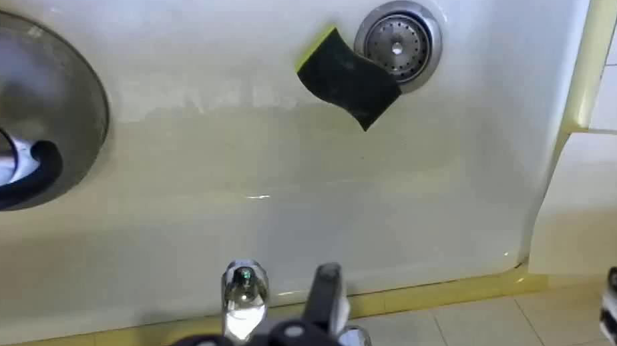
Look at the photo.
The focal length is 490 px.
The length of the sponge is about 4.5 in.
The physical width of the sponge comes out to 2.6 in.
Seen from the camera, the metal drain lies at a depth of 23.7 in.
